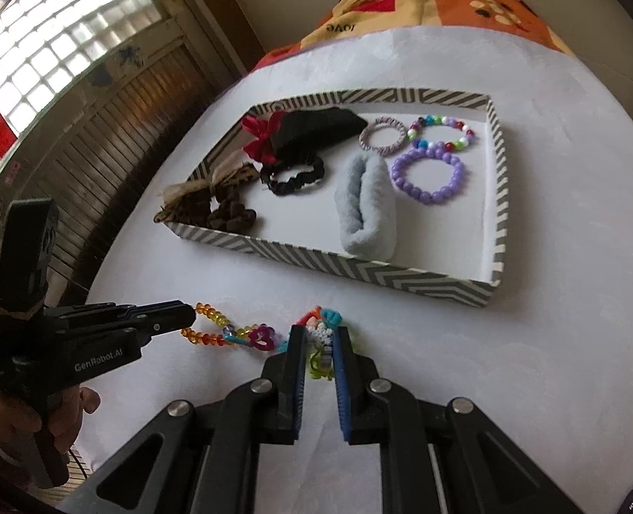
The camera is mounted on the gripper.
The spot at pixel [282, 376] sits 3.3 inches from the camera.
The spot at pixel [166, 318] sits 6.8 inches from the camera.
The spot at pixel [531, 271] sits 5.7 inches from the camera.
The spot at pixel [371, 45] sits 12.4 inches from the camera.
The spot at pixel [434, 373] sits 5.5 inches from the camera.
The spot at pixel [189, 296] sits 9.5 inches from the camera.
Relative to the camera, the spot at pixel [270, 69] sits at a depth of 15.9 inches.
